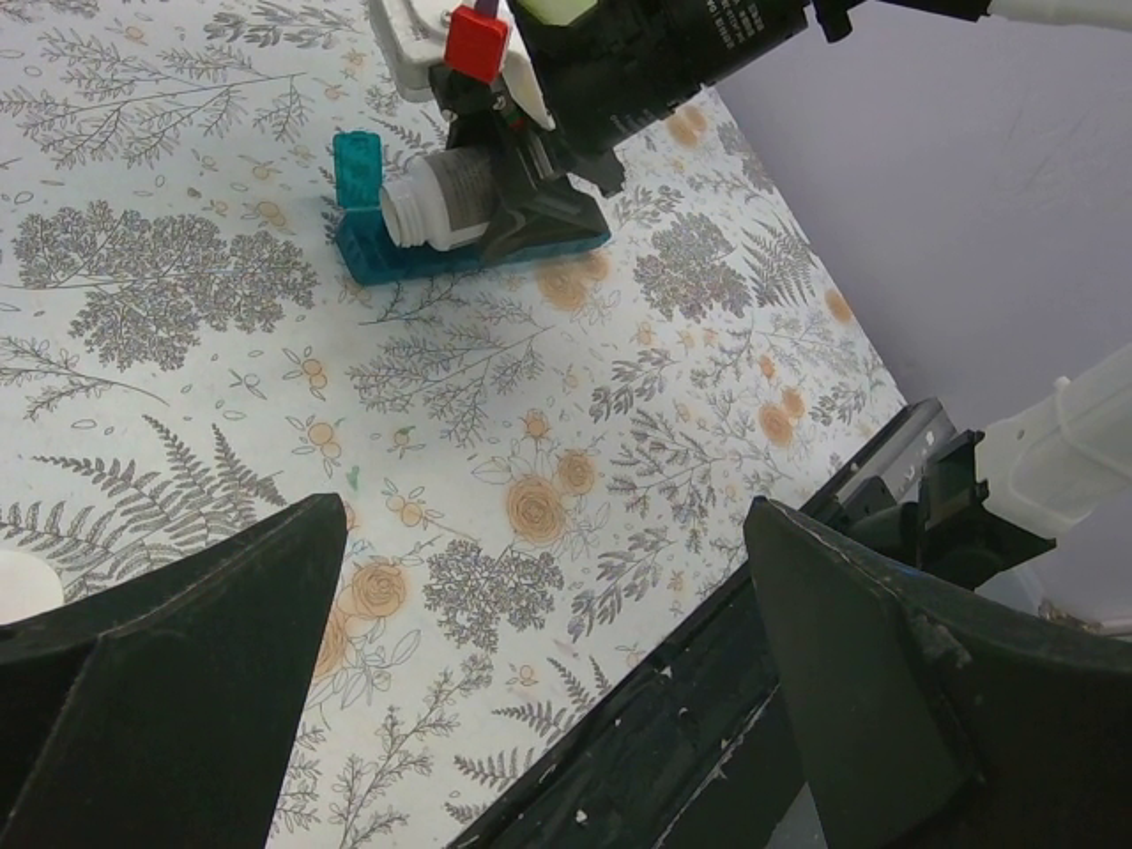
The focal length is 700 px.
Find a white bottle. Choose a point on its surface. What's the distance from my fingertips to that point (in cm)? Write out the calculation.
Where the fingertips would meet: pixel (545, 515), depth ≈ 14.9 cm
White bottle: pixel (443, 204), depth ≈ 34.9 cm
Forward = object depth - fingertip depth = 34.9 - 14.9 = 20.0 cm
Right of the fingertips ≈ -5.4 cm
Down from the fingertips ≈ -13.2 cm
Straight-line distance = √(forward² + right² + down²) = √(20.0² + (-5.4)² + (-13.2)²) = 24.6 cm
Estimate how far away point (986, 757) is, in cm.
6.9
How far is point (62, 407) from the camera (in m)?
0.286
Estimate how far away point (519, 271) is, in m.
0.467
